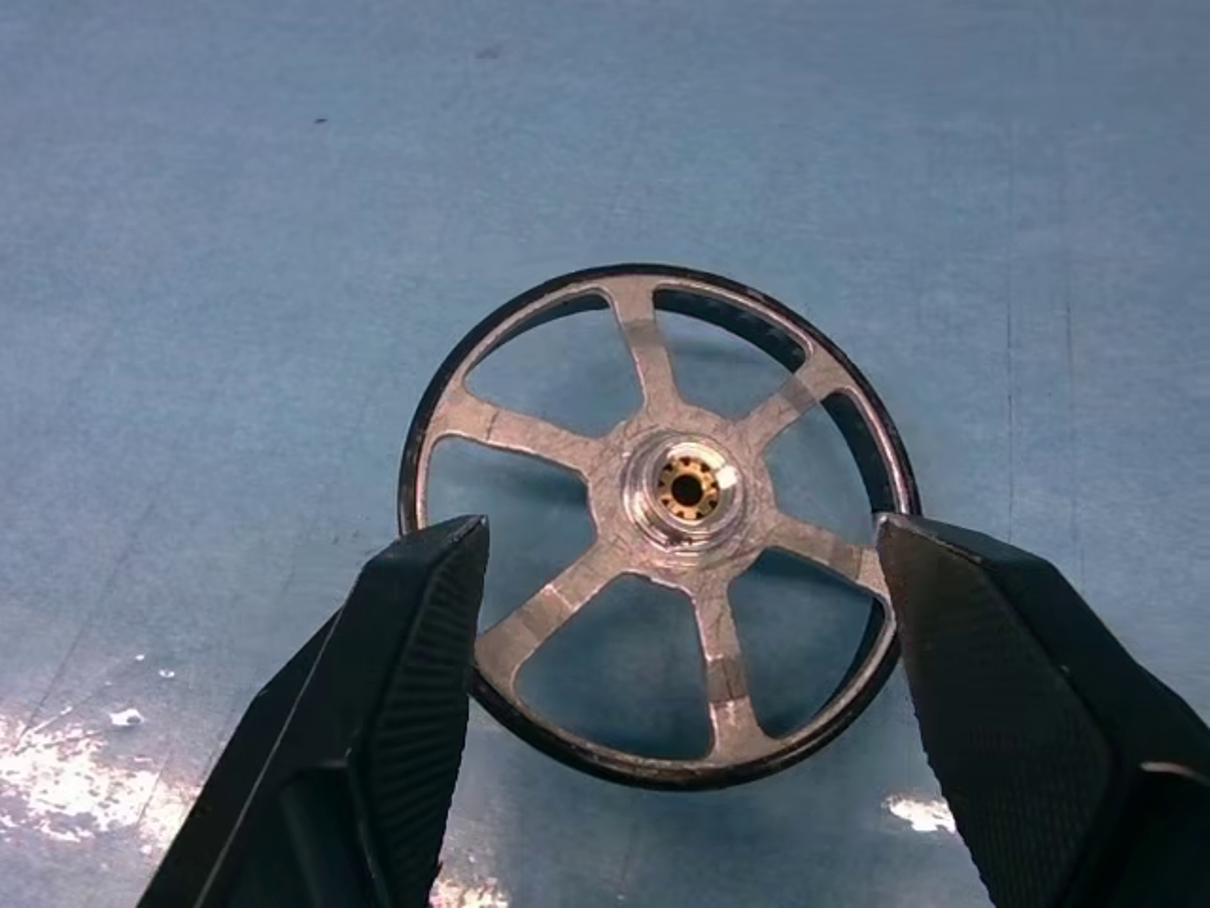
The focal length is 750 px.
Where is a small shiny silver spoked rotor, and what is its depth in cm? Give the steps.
Location: (683, 506)
Edges: (560, 279), (776, 769)
Apparent span = √((776 - 560)² + (769 - 279)²) = 535 px
Real span ≈ 8.6 cm
Distance from the camera = focal length × real span / apparent span = 750 × 8.6 / 535 = 12.1 cm
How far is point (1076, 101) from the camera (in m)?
0.21
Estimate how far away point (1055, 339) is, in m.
0.18
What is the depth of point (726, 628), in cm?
11.8
